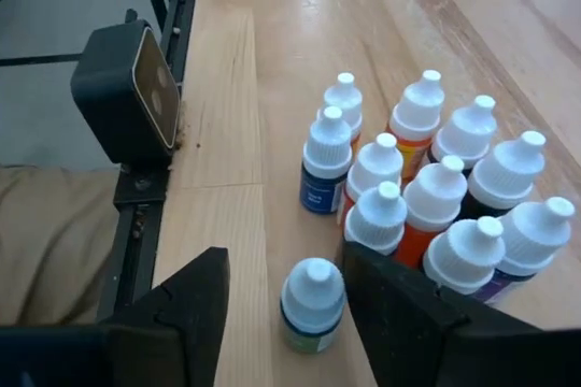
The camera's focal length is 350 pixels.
Side of the small white-capped bottle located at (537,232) the gripper is on (as seen in the image): left
The translation of the small white-capped bottle located at (537,232) that puts it where the white cap located at (465,252) is, in camera coordinates, is 0.021 m left, 0.005 m down and 0.002 m back.
